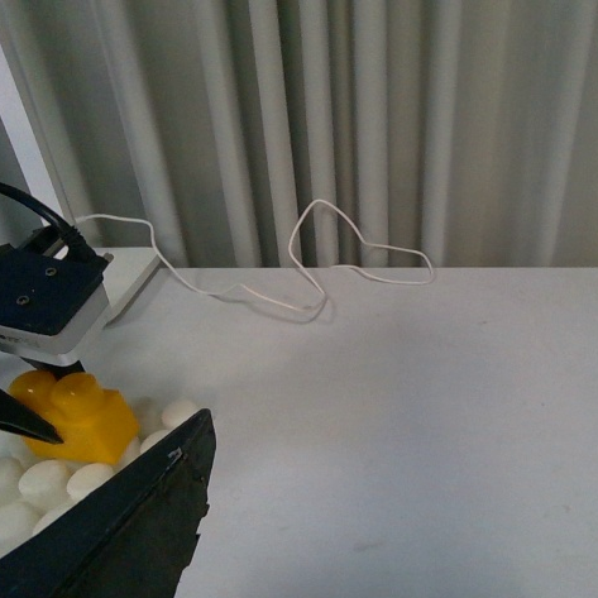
* **L/R of the yellow block w.r.t. gripper:** Left
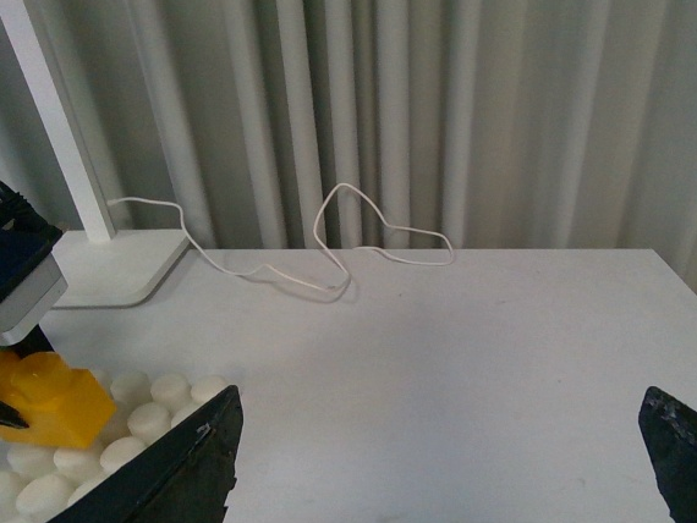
* **L/R of the yellow block w.r.t. gripper:** Left
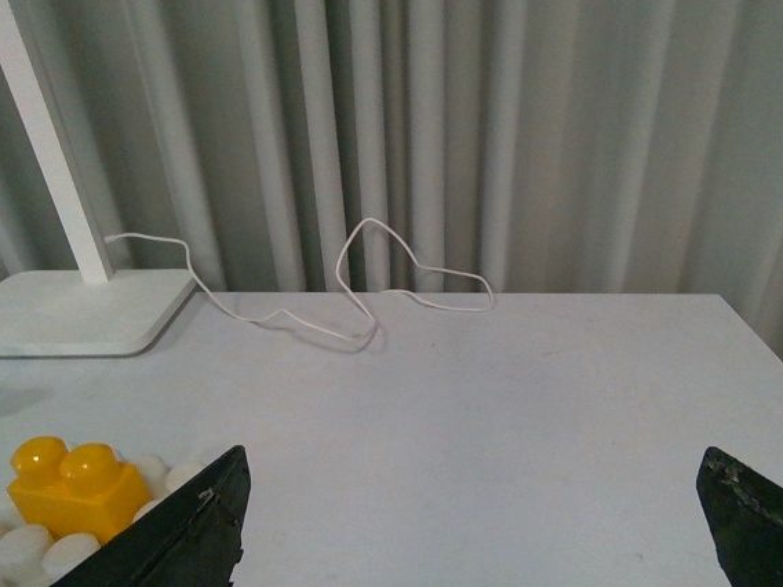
* **L/R of the yellow block w.r.t. gripper:** Left
